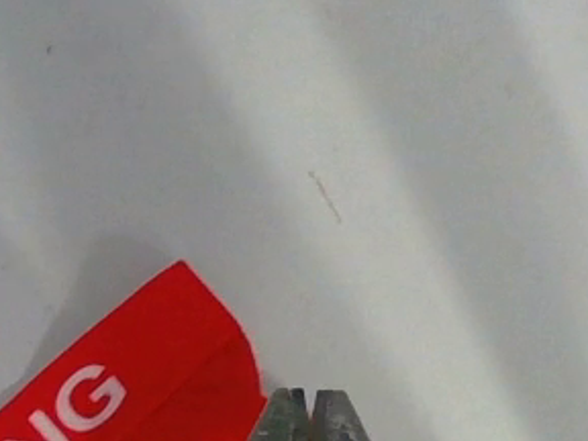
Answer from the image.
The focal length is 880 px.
Query: The spot at (x=96, y=270) — depth?
[A] 95 mm
[B] 308 mm
[C] 141 mm
[D] 208 mm
Result: B
Query: Camera distance of the spot at (x=562, y=411)?
[A] 217 mm
[B] 439 mm
Result: B
Query: If you measured straight from the spot at (x=578, y=137) to the spot at (x=562, y=411) with a ruler, what would you get?
[A] 105 mm
[B] 154 mm
Result: B
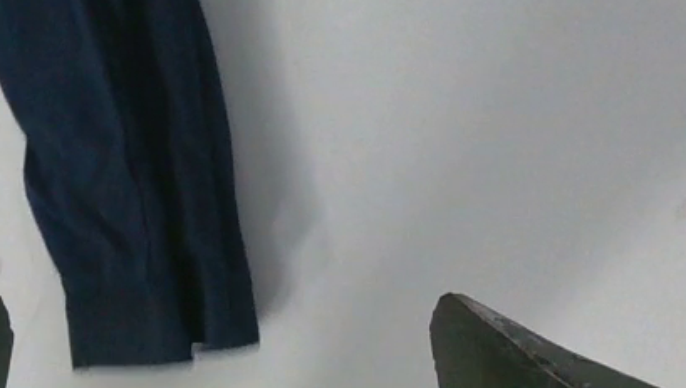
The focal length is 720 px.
Query: The spot at (x=495, y=281) — depth?
[A] 1008 mm
[B] 512 mm
[C] 260 mm
[D] 1985 mm
Result: C
Query: Camera distance of the spot at (x=202, y=125)?
[A] 454 mm
[B] 269 mm
Result: B
Query: If you measured straight from the spot at (x=202, y=125) to the spot at (x=495, y=281) with a ruler, what would you get?
[A] 246 mm
[B] 508 mm
[C] 58 mm
[D] 120 mm
Result: D
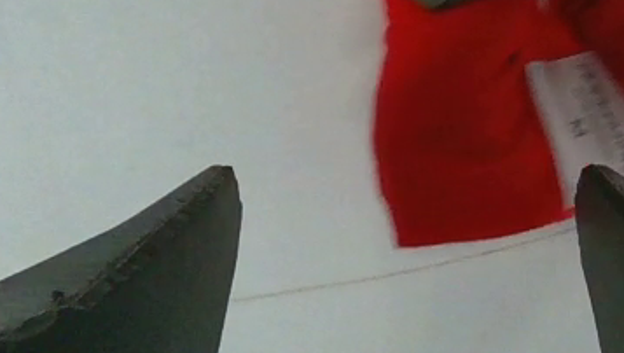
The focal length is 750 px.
Query: The spot at (x=291, y=236) — depth?
[A] 51 mm
[B] 380 mm
[C] 194 mm
[D] 99 mm
Result: C
Query: Camera distance of the spot at (x=315, y=14)?
[A] 358 mm
[B] 186 mm
Result: B
Query: If you measured straight from the spot at (x=298, y=214) to the spot at (x=193, y=189) with a ruler, what would you get?
[A] 35 mm
[B] 63 mm
[C] 116 mm
Result: B
